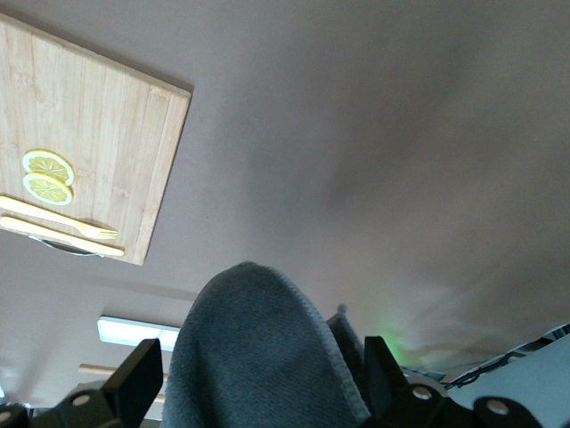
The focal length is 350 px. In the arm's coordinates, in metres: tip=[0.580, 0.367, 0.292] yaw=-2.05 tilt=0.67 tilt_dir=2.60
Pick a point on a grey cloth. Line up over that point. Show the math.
Grey cloth: pixel (259, 358)
Where the gripper would land: (286, 80)
Gap right in the image: about -0.004 m
Gap up in the image: about -0.019 m
Image right, in the arm's axes = (cos(yaw), sin(yaw)) = (cos(-2.05), sin(-2.05)) = (-0.461, -0.887)
Image up, in the arm's axes = (-sin(yaw), cos(yaw)) = (0.887, -0.461)
Move = gap right * image right + gap up * image up = -0.004 * (-0.461, -0.887) + (-0.019) * (0.887, -0.461) = (-0.015, 0.012) m
Target = tip + move = (0.580, 0.367) + (-0.015, 0.012) = (0.565, 0.379) m
Distance to move = sqrt((-0.015)^2 + 0.012^2) = 0.019 m
Lined up to begin with (within 0.02 m)? 0.019 < 0.02, so yes
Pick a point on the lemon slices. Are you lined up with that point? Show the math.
Lemon slices: pixel (46, 179)
Where the gripper would land: (286, 80)
Gap right in the image: about -0.316 m
Gap up in the image: about -0.126 m
Image right, in the arm's axes = (cos(yaw), sin(yaw)) = (cos(-2.05), sin(-2.05)) = (-0.461, -0.887)
Image up, in the arm's axes = (-sin(yaw), cos(yaw)) = (0.887, -0.461)
Move = gap right * image right + gap up * image up = -0.316 * (-0.461, -0.887) + (-0.126) * (0.887, -0.461) = (0.034, 0.338) m
Target = tip + move = (0.580, 0.367) + (0.034, 0.338) = (0.614, 0.705) m
Distance to move = sqrt(0.034^2 + 0.338^2) = 0.340 m
Lined up (within 0.02 m)? 0.340 >= 0.02, so no
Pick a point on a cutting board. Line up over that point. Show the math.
Cutting board: pixel (90, 134)
Where the gripper would land: (286, 80)
Gap right in the image: about -0.230 m
Gap up in the image: about -0.058 m
Image right, in the arm's axes = (cos(yaw), sin(yaw)) = (cos(-2.05), sin(-2.05)) = (-0.461, -0.887)
Image up, in the arm's axes = (-sin(yaw), cos(yaw)) = (0.887, -0.461)
Move = gap right * image right + gap up * image up = -0.230 * (-0.461, -0.887) + (-0.058) * (0.887, -0.461) = (0.055, 0.231) m
Target = tip + move = (0.580, 0.367) + (0.055, 0.231) = (0.635, 0.598) m
Distance to move = sqrt(0.055^2 + 0.231^2) = 0.237 m
Lined up to begin with (within 0.02 m)? 0.237 >= 0.02, so no
